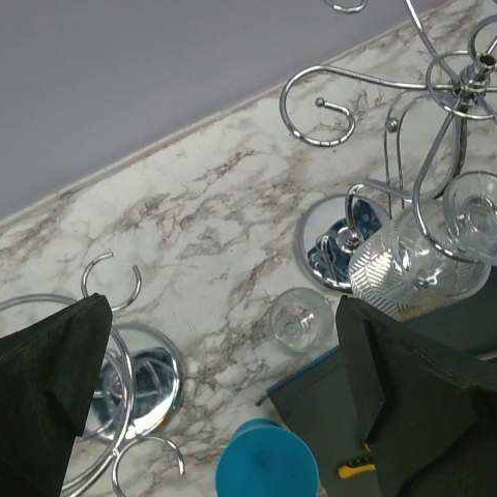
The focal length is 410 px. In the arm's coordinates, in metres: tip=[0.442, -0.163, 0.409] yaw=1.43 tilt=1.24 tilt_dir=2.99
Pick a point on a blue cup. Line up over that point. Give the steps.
Blue cup: at (265, 461)
Going straight down, the gripper lands at: (231, 377)
Error right in the image: about 0.032 m
Error up in the image: about -0.081 m
Image right, in the arm's axes = (cos(yaw), sin(yaw)) = (cos(1.43), sin(1.43)) = (0.140, 0.990)
Image up, in the arm's axes = (-sin(yaw), cos(yaw)) = (-0.990, 0.140)
Move = error right * image right + error up * image up = 0.032 * (0.140, 0.990) + (-0.081) * (-0.990, 0.140) = (0.085, 0.020) m
New position = tip + move = (0.442, -0.163) + (0.085, 0.020) = (0.527, -0.143) m
Length of the move = sqrt(0.085^2 + 0.020^2) = 0.087 m
Lined up already (within 0.02 m)? 0.087 >= 0.02, so no
